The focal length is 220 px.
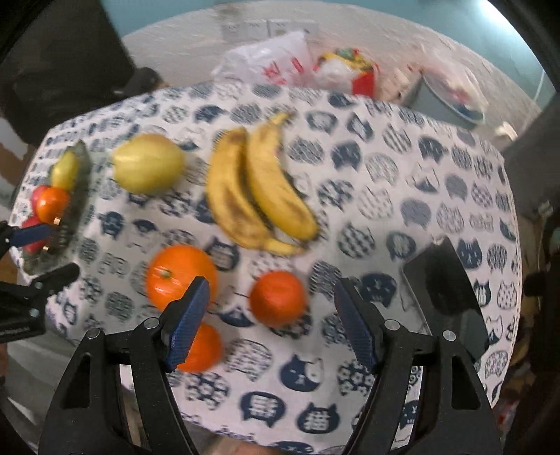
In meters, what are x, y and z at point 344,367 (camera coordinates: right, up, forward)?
(0.066, -0.125, 0.154)

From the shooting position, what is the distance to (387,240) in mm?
195

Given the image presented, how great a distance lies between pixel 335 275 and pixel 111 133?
0.42 m

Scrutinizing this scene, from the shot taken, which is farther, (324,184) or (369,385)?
(324,184)

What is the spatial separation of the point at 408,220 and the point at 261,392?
22.1 cm

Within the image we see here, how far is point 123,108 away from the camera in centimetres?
28.9

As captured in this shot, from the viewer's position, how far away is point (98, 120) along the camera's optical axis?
301 mm

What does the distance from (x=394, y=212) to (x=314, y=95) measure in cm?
17.4

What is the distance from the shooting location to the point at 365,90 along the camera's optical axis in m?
0.47

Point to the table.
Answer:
(385, 196)

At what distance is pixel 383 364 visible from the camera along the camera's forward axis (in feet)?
0.18

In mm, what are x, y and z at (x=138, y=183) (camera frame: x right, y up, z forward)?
(-131, 42, 182)

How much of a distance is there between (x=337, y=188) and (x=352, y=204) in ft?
0.08

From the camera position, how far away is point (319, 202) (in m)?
0.21

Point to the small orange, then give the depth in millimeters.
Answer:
(277, 297), 147 millimeters

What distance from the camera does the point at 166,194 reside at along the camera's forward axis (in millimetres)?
228

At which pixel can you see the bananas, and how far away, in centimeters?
[259, 189], 19.7 centimeters

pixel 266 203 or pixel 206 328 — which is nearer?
pixel 206 328

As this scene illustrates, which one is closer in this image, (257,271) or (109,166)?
(257,271)

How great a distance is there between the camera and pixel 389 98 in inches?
20.92
